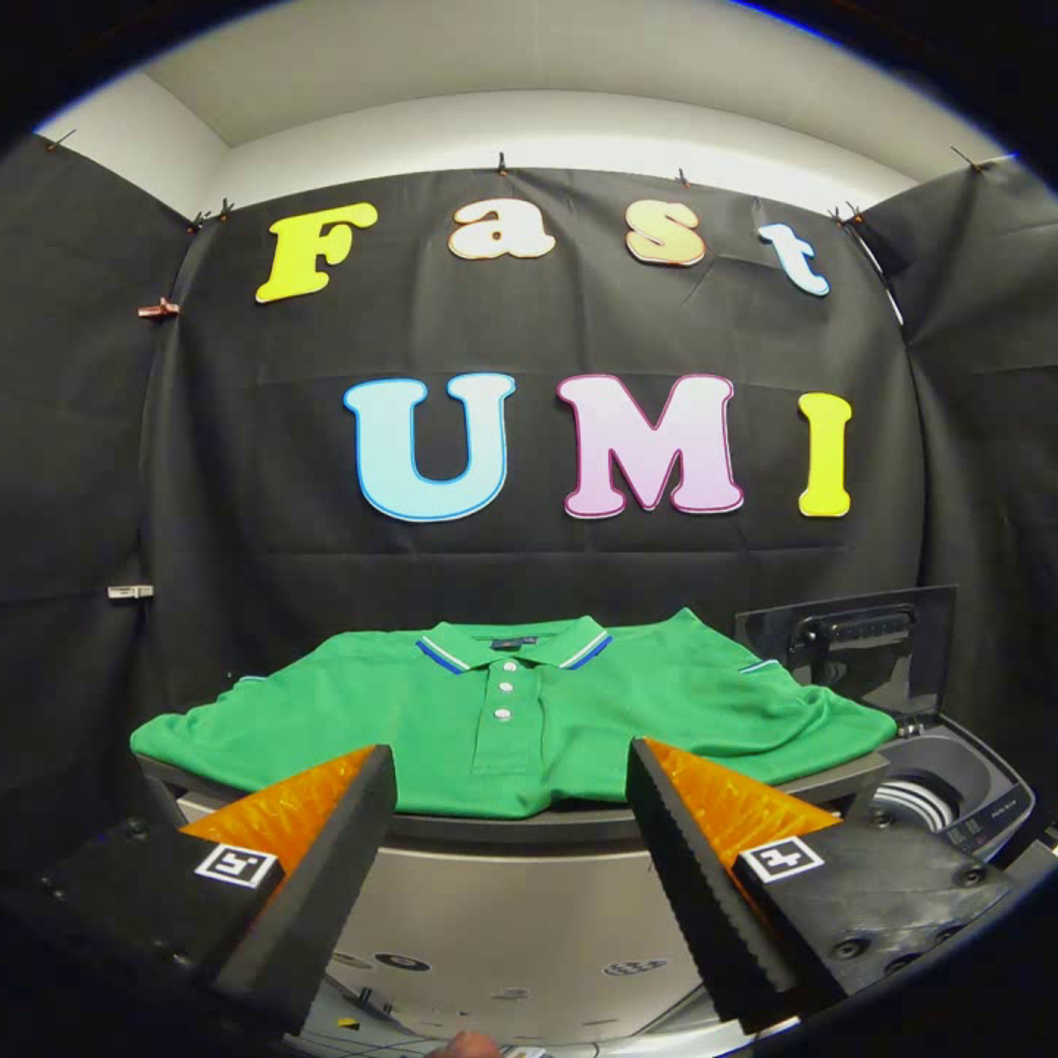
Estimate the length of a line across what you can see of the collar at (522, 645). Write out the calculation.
Real size ≈ 15.7 cm
Edge pixels: (422, 650), (610, 641)
Size in pixels = √((610 - 422)² + (650 - 641)²) = 188 px
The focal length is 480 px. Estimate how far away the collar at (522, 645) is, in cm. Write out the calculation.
Depth = focal length × real size / size in pixels = 480 × 15.7 / 188 = 40.1 cm
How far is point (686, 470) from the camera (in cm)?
91.2
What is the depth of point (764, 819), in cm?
8.3
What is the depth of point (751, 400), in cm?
89.9
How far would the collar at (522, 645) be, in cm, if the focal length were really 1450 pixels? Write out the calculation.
Depth = focal length × real size / size in pixels = 1450 × 15.7 / 188 = 121.1 cm
